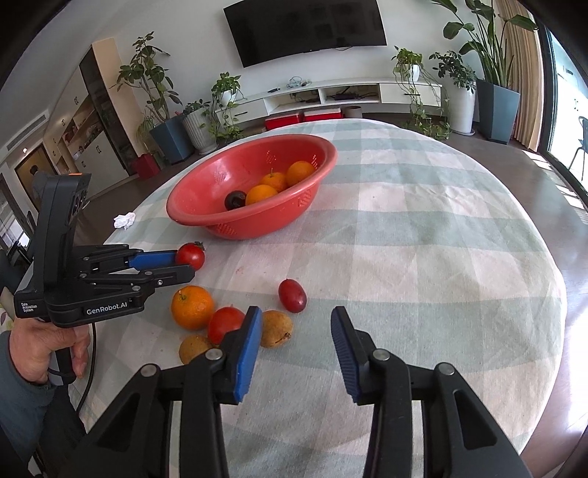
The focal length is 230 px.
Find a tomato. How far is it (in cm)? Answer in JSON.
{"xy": [293, 296], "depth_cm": 15.8}
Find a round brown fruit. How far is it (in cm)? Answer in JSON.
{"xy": [278, 327], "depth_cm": 13.8}
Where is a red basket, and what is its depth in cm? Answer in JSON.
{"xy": [197, 199], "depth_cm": 26.1}
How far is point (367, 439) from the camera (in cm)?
9.3
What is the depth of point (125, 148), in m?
2.25
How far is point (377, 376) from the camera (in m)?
0.07
